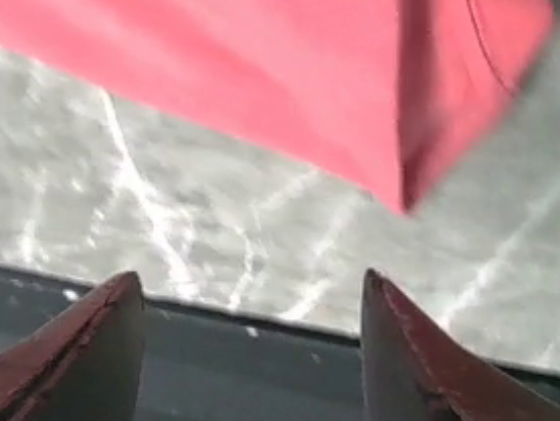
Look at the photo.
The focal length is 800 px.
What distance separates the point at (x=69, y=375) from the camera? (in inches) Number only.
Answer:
3.9
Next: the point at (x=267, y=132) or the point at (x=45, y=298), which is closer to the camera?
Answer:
point at (x=267, y=132)
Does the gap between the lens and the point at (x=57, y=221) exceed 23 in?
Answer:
No
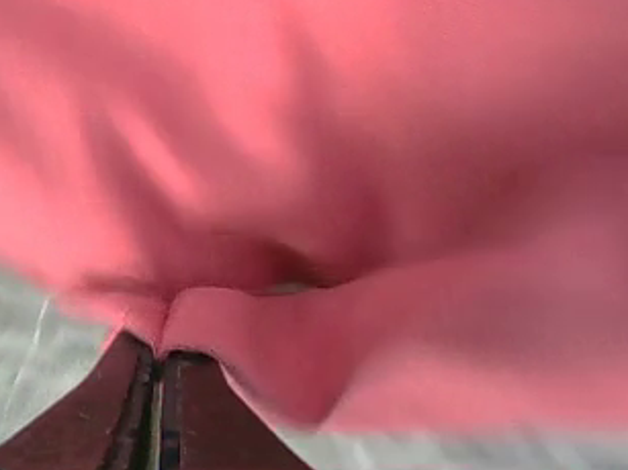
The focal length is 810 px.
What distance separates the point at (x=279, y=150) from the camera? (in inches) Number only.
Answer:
7.3
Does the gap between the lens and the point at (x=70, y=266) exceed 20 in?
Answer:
No
